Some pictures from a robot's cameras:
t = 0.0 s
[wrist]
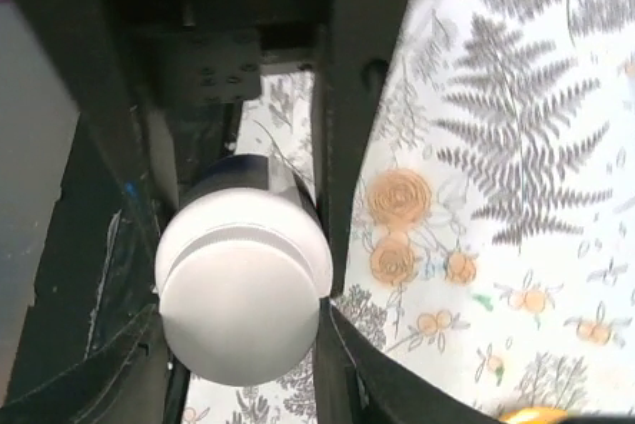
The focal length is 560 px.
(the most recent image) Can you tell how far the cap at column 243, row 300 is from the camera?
13.3 centimetres
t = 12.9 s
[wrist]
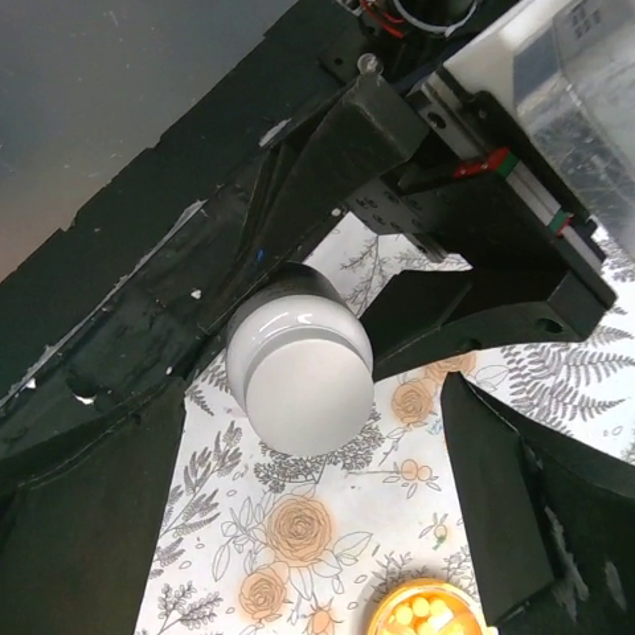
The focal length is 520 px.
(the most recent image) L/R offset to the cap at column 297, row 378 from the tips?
left by 0.4 centimetres
